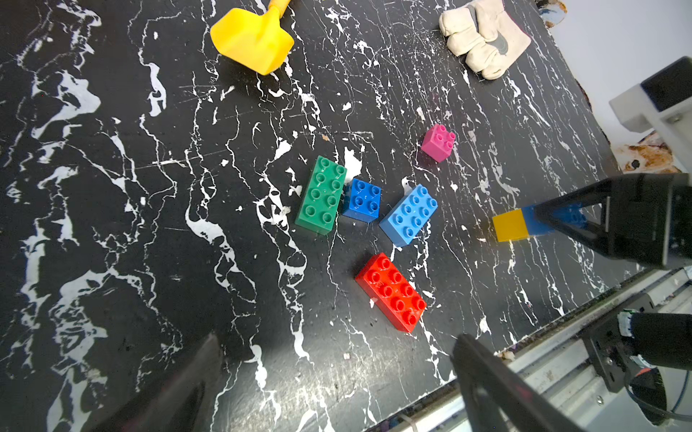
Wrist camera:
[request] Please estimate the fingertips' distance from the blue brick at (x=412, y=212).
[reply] approximately 18.1 cm
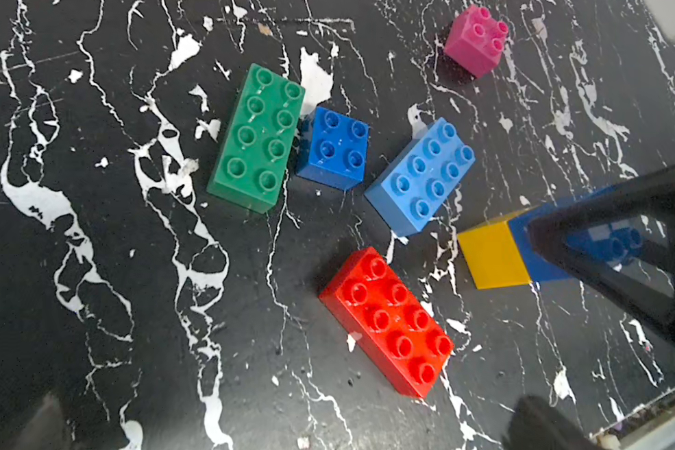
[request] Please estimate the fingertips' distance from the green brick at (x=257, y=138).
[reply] approximately 14.2 cm
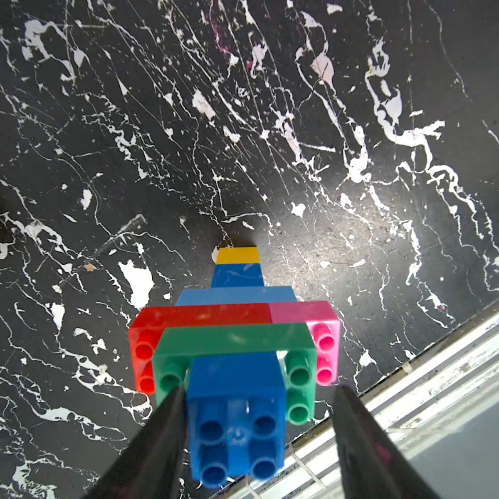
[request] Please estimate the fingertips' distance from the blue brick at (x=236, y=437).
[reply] approximately 1.4 cm
